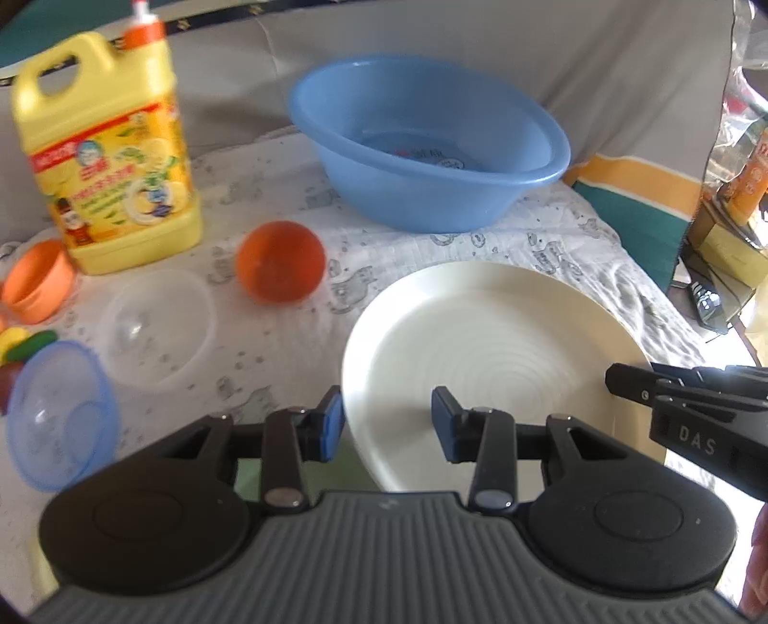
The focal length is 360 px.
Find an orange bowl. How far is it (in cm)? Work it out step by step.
Location: (280, 260)
Edge pixels: (234, 263), (327, 263)
Size in pixels = 327 - 234 = 93 px
Real size ~ 6.8 cm
Distance from the camera = focal length * real size / size in pixels = 360 * 6.8 / 93 = 26.3 cm
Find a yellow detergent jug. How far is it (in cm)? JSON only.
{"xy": [110, 158], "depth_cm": 19.7}
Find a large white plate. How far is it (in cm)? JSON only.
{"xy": [485, 350], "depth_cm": 18.8}
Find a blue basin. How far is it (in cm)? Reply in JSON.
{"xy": [426, 140], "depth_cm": 42.1}
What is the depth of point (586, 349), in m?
0.190
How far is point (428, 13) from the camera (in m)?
0.313
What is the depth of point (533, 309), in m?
0.206
